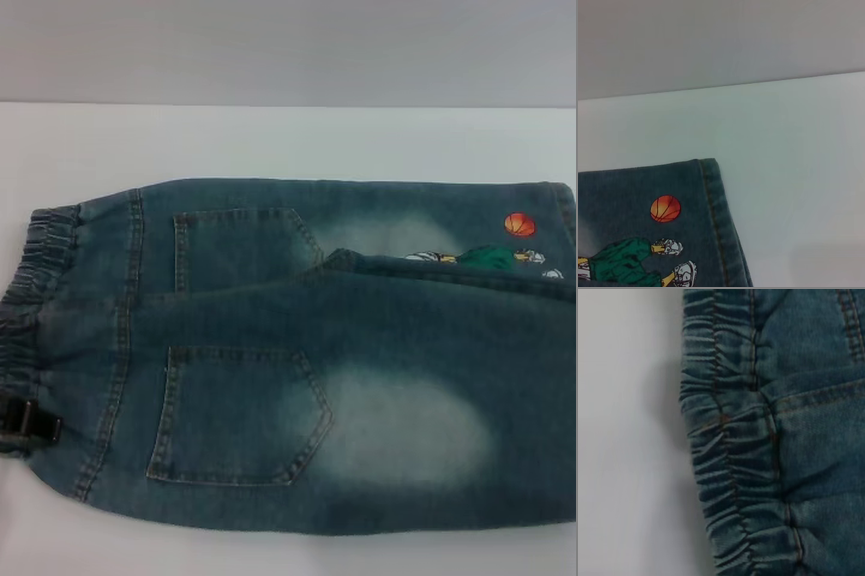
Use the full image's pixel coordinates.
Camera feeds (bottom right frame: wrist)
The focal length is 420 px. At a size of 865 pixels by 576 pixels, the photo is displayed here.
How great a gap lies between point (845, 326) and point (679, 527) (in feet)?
0.494

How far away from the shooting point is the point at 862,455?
0.742ft

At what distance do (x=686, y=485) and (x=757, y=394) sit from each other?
0.063 m

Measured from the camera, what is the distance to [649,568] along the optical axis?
21.3 centimetres

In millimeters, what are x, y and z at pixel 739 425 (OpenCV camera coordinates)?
(9, -4, 216)

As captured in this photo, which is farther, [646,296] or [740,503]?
[646,296]

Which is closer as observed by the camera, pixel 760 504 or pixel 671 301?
pixel 760 504

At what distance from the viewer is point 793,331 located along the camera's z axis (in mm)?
247

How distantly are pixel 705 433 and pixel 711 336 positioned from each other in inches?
2.47

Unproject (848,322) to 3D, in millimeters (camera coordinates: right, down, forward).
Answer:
(75, -65, 254)

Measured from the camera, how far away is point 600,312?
0.826ft

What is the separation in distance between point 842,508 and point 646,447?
0.357 feet

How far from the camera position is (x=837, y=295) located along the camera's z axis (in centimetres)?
25.6

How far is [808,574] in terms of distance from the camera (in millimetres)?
210

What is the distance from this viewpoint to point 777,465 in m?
0.217

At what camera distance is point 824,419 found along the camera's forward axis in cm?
21.6
